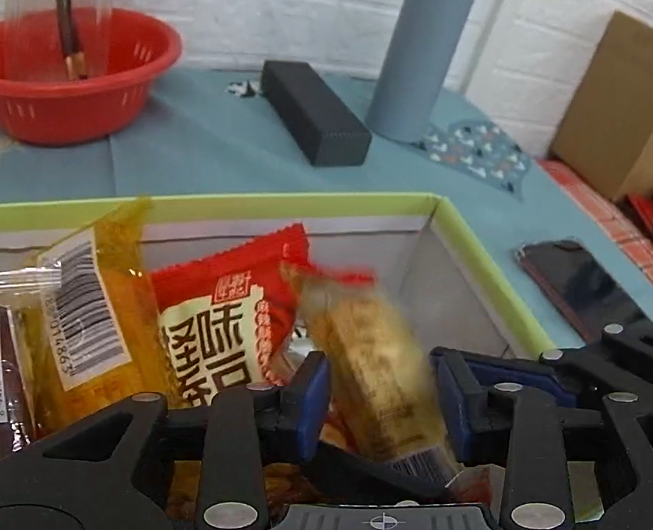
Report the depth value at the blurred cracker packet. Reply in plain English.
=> From the lens, the blurred cracker packet is about 14.4 cm away.
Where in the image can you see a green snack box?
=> (478,252)
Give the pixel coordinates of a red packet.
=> (219,321)
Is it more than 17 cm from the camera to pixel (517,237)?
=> Yes.
